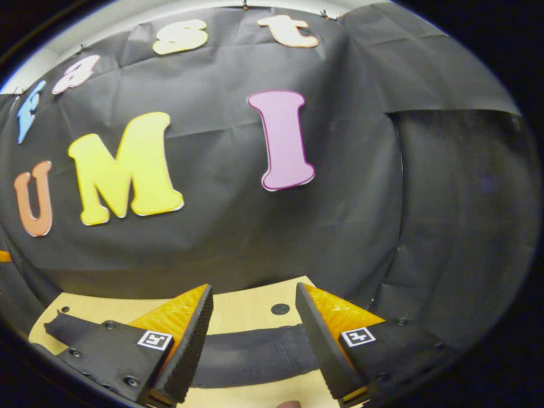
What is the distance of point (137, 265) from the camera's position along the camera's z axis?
0.45 meters

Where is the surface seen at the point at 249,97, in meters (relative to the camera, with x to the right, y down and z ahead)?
(-0.054, -0.337, 0.464)

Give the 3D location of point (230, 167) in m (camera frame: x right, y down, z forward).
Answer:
(-0.102, -0.105, 0.470)

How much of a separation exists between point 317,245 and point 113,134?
740mm

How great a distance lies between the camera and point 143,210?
42.8cm

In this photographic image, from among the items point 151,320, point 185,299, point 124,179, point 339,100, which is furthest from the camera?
point 339,100

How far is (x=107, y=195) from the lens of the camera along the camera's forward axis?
1.295 ft

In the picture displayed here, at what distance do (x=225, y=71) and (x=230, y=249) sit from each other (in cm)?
59.5

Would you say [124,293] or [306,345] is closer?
[306,345]

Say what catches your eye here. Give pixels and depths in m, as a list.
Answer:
- table (244, 309): 0.489 m

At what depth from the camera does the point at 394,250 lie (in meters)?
0.68

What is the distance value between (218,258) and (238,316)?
20.3cm

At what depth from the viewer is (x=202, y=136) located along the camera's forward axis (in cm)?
45.2

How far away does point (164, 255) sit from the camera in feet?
1.52

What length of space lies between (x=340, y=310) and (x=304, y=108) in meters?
0.57

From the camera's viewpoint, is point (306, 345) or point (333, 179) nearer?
point (306, 345)

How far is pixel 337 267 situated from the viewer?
642mm

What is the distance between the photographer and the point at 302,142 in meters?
0.52
